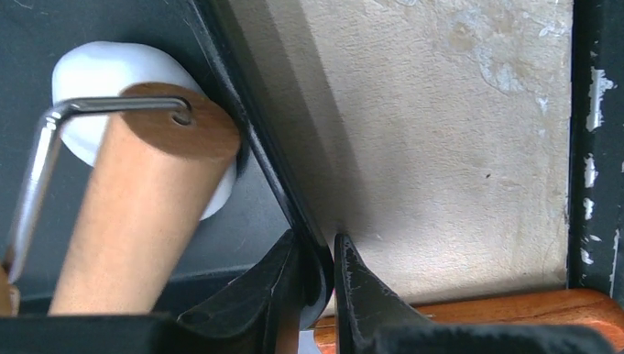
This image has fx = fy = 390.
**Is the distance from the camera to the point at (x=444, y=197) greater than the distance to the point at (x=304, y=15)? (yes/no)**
yes

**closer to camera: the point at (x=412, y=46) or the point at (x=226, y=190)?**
The point at (x=412, y=46).

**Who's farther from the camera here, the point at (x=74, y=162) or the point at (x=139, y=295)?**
It would be the point at (x=74, y=162).

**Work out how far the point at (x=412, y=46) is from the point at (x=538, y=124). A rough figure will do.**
Roughly 4 cm.

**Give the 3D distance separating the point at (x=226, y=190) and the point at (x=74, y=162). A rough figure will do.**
6 cm or so.

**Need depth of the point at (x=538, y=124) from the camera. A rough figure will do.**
It's roughly 11 cm from the lens.

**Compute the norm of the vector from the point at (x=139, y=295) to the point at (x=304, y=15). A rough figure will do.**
I'd say 10 cm.

